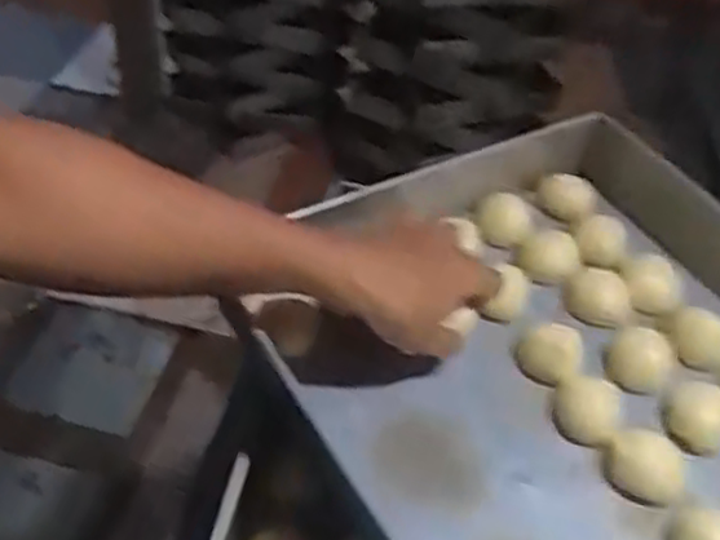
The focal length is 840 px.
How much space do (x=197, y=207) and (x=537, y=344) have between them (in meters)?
0.297

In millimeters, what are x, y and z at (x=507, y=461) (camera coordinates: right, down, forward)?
(106, 139, 610)

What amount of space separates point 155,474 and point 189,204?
135.8 cm

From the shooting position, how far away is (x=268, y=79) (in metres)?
2.730

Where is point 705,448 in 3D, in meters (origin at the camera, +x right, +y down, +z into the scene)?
(0.252, 0.131, 0.617)

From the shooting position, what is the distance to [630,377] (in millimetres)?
680

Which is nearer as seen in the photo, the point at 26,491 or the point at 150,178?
the point at 150,178

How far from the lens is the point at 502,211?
76.0 cm

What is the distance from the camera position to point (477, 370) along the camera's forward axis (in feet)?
2.209

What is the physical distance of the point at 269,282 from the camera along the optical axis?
1.808ft

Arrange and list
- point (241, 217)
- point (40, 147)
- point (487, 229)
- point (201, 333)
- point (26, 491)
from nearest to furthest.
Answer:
point (40, 147), point (241, 217), point (487, 229), point (26, 491), point (201, 333)

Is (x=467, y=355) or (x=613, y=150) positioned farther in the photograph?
(x=613, y=150)

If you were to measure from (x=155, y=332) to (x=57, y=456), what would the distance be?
359mm

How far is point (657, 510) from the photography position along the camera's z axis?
591 millimetres

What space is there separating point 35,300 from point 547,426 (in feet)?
6.017

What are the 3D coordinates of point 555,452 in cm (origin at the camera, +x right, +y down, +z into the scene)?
(14.4, 13.5, 62.1)

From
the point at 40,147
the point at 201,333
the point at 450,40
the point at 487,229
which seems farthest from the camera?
the point at 450,40

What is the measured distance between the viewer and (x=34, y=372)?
80.88 inches

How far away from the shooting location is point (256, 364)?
0.587 meters

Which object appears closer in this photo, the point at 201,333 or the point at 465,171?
the point at 465,171

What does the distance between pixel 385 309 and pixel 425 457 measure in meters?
0.112

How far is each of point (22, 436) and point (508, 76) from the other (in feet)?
4.695

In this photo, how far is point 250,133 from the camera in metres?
2.716
